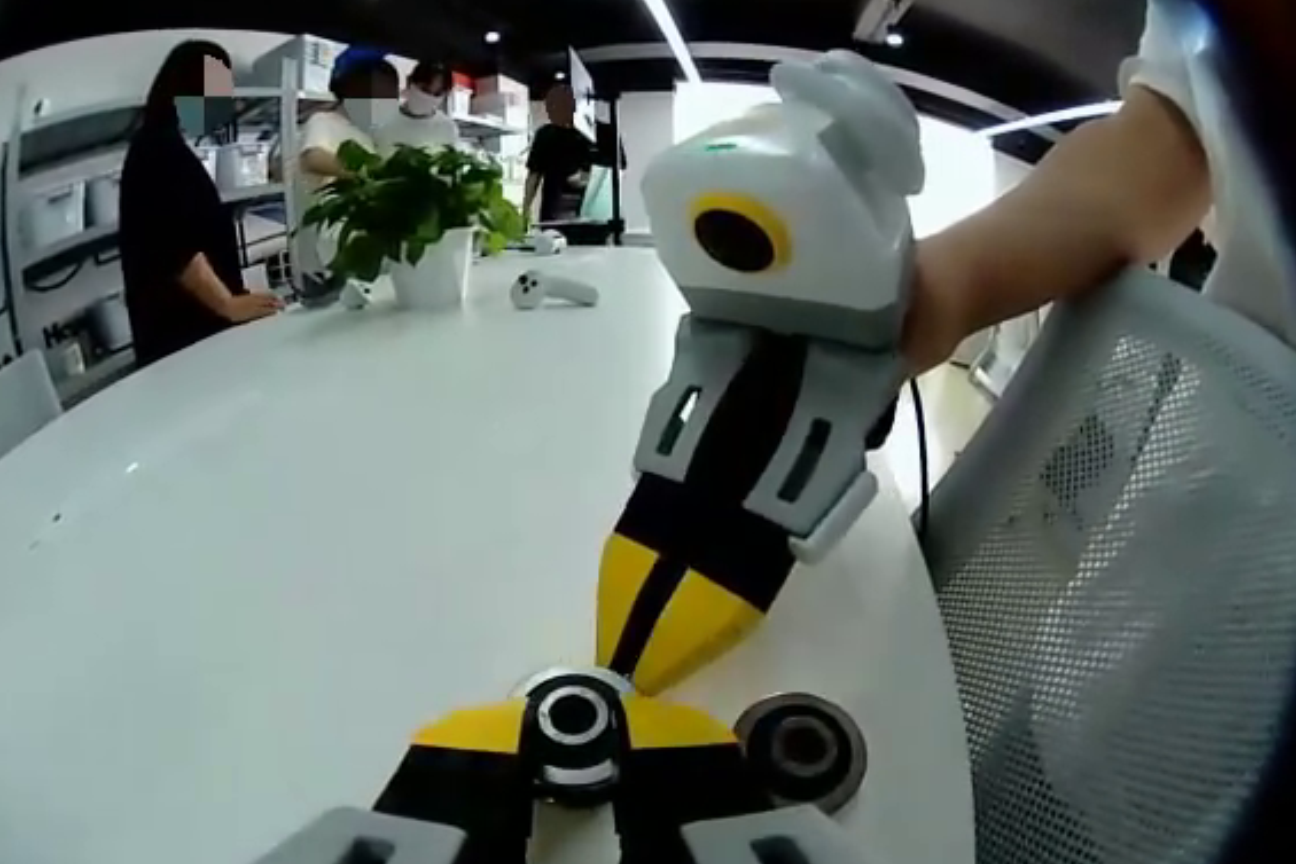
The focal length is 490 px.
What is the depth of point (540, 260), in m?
1.294
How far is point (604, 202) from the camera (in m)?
1.902
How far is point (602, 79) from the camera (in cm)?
420.4
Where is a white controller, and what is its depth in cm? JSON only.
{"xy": [535, 287], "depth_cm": 65.6}
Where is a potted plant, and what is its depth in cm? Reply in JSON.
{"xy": [407, 209], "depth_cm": 60.5}
